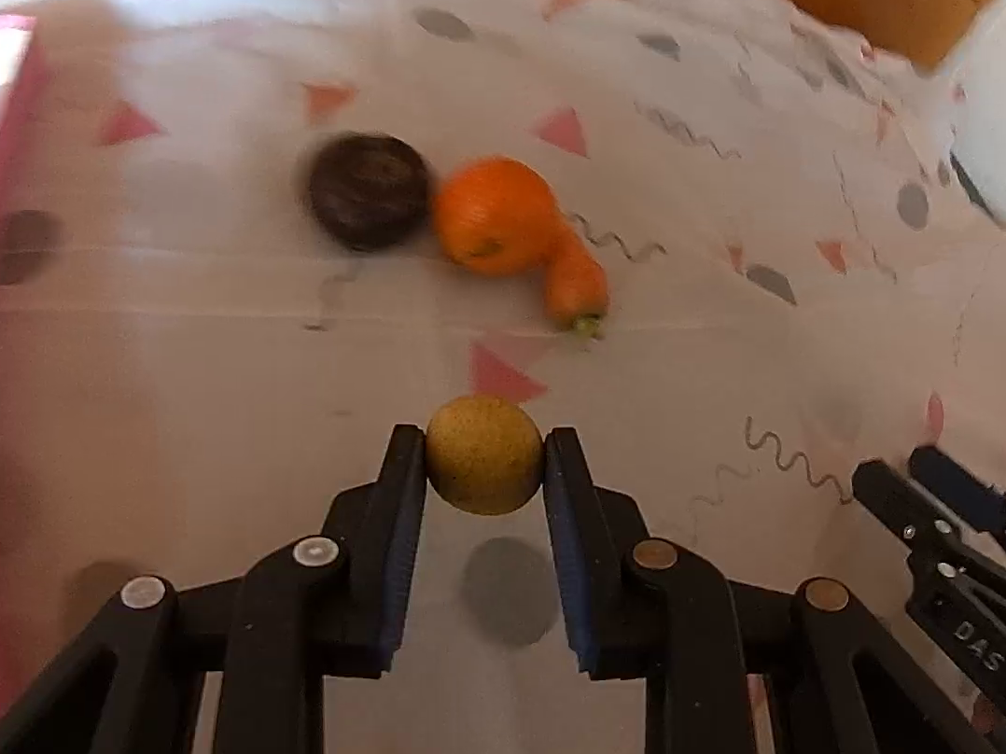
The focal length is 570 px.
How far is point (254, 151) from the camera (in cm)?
19.2
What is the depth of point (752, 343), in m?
0.21
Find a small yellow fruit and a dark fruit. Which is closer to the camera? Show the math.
Small yellow fruit: pixel (483, 449), depth ~ 10.8 cm
Dark fruit: pixel (370, 184), depth ~ 17.4 cm
Comparison: 10.8 < 17.4
Answer: small yellow fruit
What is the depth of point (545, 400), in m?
0.17
